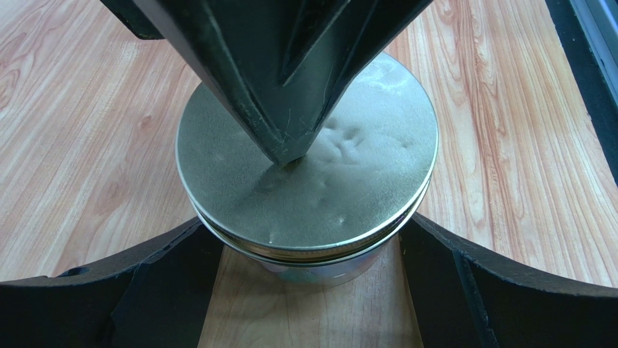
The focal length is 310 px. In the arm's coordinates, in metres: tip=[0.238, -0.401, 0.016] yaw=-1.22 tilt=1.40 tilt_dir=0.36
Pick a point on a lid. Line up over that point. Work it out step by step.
Lid: at (362, 181)
Where the gripper would land: (312, 216)
Offset right in the image ≈ 0.018 m
Offset up in the image ≈ -0.014 m (measured parallel to the ground, though from here the point appears above the landing spot)
Image right, in the arm's axes = (cos(yaw), sin(yaw)) = (cos(-1.22), sin(-1.22)) = (0.344, -0.939)
Image up, in the arm's axes = (-sin(yaw), cos(yaw)) = (0.939, 0.344)
Move = offset right * image right + offset up * image up = 0.018 * (0.344, -0.939) + (-0.014) * (0.939, 0.344) = (-0.007, -0.022) m
New position = tip + move = (0.238, -0.401) + (-0.007, -0.022) = (0.231, -0.423) m
Length of the move = sqrt((-0.007)^2 + (-0.022)^2) = 0.023 m
Already lined up (within 0.02 m)? 0.023 >= 0.02, so no
